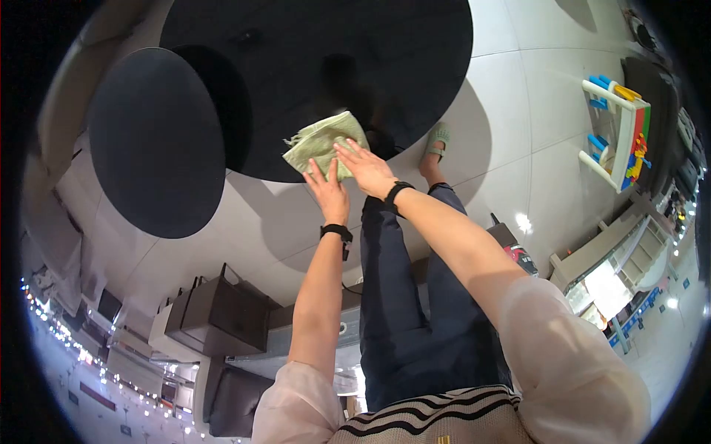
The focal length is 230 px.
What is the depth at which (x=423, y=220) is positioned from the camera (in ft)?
1.087

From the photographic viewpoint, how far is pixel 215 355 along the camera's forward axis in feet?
4.710

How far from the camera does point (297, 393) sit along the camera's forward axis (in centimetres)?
19.5

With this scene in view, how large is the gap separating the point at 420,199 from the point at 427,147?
2.079 ft

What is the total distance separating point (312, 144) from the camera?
481 mm

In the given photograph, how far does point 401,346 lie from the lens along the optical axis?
44.7 cm

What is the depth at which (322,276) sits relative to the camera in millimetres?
364

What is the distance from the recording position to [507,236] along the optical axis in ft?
3.413

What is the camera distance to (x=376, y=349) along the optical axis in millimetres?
472

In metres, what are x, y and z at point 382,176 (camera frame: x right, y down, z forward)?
(0.027, -0.104, 0.449)

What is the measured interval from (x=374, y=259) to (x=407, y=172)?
58.3 cm

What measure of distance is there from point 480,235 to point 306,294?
266mm

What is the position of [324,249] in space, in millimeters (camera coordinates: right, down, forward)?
(-81, 38, 416)

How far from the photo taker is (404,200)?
14.86 inches

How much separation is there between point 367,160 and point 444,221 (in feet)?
0.810

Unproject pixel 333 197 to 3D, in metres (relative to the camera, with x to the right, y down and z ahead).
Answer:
(-0.077, -0.068, 0.494)
